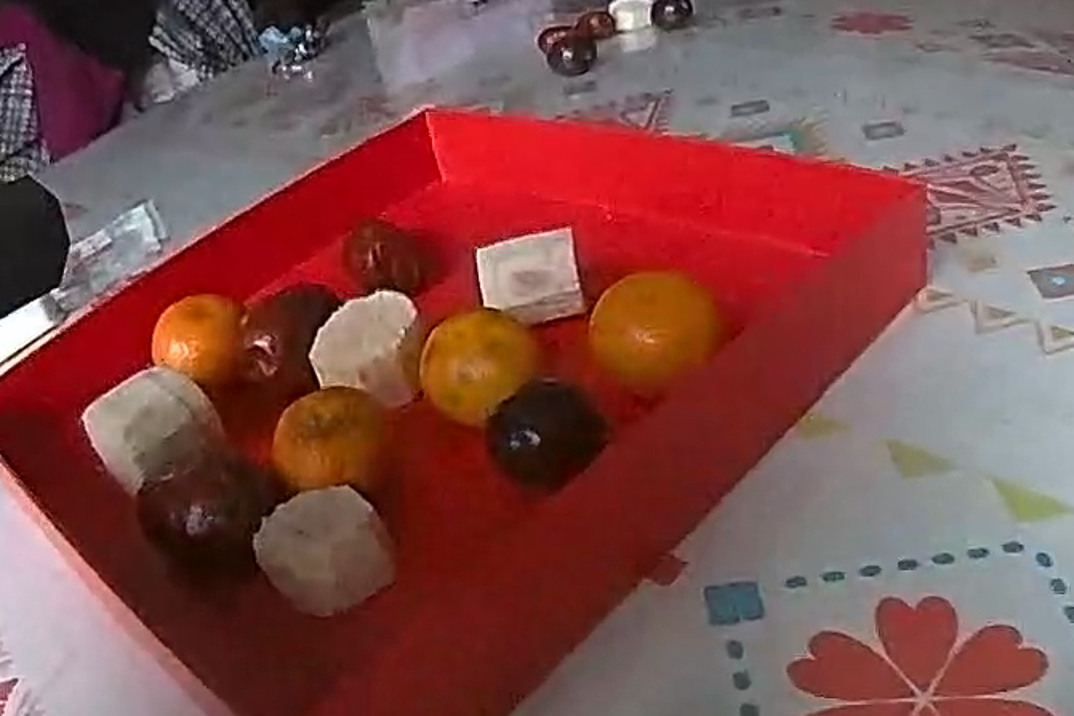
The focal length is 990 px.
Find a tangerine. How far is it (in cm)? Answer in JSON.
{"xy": [476, 356], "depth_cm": 25.2}
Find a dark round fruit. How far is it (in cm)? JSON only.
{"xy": [548, 428], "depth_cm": 23.4}
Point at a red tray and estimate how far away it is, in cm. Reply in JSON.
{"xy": [493, 183], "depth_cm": 39.8}
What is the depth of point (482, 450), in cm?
26.3
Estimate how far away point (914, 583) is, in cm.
20.8
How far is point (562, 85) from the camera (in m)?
0.512
